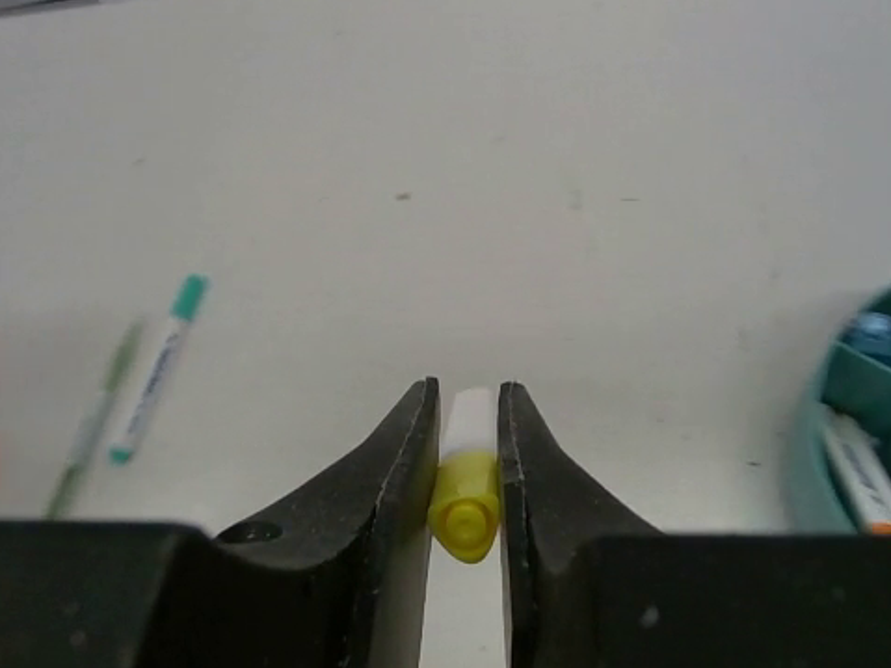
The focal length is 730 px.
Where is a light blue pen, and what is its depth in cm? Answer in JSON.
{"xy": [125, 441], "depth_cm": 43.3}
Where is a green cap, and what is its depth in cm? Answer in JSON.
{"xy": [192, 291], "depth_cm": 46.8}
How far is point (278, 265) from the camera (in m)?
0.470
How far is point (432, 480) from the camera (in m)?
0.119
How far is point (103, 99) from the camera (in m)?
0.558
